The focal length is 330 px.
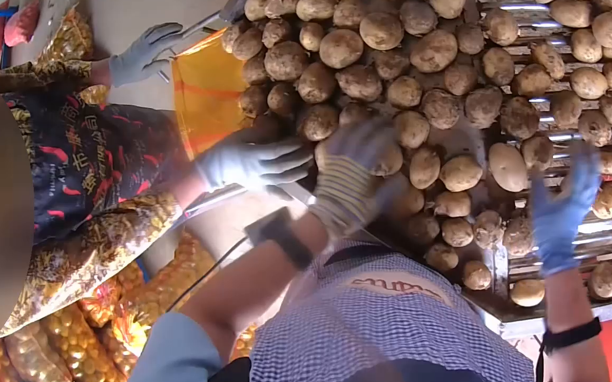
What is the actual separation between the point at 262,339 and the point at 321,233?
0.614 ft

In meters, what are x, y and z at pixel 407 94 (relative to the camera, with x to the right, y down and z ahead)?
(0.140, -0.140, 0.433)

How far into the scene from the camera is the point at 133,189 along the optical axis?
634 mm

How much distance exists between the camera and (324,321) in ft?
0.707

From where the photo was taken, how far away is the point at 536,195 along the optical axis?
0.321m

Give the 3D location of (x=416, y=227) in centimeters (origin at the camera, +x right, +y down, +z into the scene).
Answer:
(16.8, 5.6, 47.4)

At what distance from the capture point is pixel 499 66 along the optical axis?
0.369 meters

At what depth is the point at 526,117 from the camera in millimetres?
360

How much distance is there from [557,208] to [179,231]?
1640mm

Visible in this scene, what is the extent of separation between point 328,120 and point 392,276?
0.261 meters

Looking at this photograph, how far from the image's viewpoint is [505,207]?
0.445 meters

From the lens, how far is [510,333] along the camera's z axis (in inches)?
16.88

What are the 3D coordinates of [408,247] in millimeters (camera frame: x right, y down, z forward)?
(160, 89, 488)

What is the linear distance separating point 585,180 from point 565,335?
20.1cm

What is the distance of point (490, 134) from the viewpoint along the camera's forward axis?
0.425 meters

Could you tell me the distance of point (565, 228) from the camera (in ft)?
0.973
